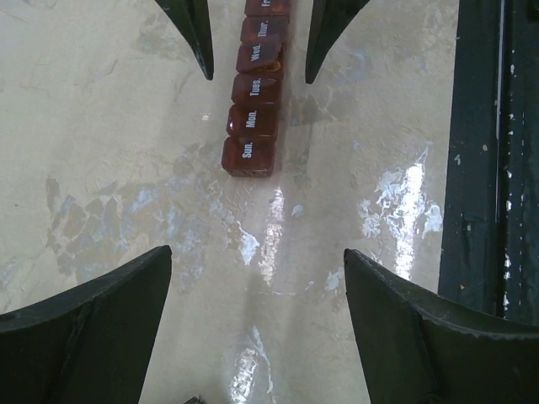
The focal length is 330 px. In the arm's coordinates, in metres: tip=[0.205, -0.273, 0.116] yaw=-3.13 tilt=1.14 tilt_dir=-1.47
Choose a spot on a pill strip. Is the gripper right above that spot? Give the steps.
Pill strip: pixel (257, 90)
Going straight down, the gripper lands at: (288, 276)
Gap right in the image ~ -0.018 m
Gap up in the image ~ 0.144 m
Image right, in the arm's axes = (cos(yaw), sin(yaw)) = (cos(-3.13), sin(-3.13)) = (-1.000, -0.012)
Image up, in the arm's axes = (-sin(yaw), cos(yaw)) = (0.012, -1.000)
Move = gap right * image right + gap up * image up = -0.018 * (-1.000, -0.012) + 0.144 * (0.012, -1.000) = (0.020, -0.144) m
Goal = tip + move = (0.205, -0.273) + (0.020, -0.144) = (0.225, -0.417) m
Length of the move = sqrt(0.020**2 + (-0.144)**2) = 0.145 m
Lined up (within 0.02 m)? 0.145 >= 0.02, so no
